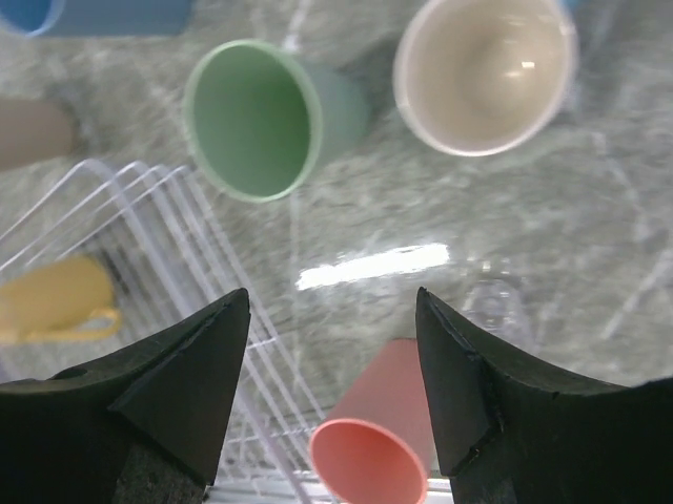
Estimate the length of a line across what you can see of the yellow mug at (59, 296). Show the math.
Actual size ~ 8.9 cm
Opposite edges: (58, 261), (61, 340)
Apparent size = sqrt((61 - 58)**2 + (340 - 261)**2) = 79 px
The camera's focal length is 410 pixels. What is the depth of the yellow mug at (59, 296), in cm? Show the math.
Depth = focal length * actual size / apparent size = 410 * 8.9 / 79 = 46.2 cm
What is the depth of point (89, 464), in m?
0.061
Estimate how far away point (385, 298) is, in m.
0.383
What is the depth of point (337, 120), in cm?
24.1
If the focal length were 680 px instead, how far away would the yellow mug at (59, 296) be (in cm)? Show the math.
Depth = focal length * actual size / apparent size = 680 * 8.9 / 79 = 76.6 cm
